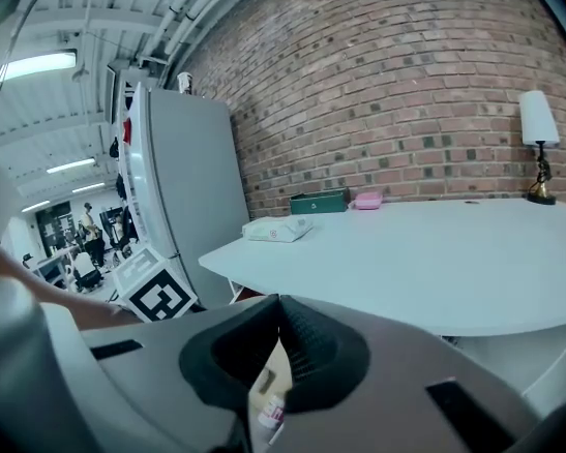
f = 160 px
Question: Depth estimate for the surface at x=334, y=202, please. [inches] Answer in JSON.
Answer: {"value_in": 24.2}

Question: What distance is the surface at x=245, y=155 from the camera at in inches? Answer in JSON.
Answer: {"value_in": 39.0}

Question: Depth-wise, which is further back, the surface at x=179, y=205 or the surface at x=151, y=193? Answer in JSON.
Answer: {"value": "surface at x=179, y=205"}

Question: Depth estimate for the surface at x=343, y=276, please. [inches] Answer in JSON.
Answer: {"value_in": 8.9}

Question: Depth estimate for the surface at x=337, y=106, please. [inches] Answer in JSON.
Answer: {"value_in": 23.4}

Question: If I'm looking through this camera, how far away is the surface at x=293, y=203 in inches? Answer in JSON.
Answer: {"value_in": 28.5}

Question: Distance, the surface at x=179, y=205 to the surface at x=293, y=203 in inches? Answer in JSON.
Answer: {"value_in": 21.8}

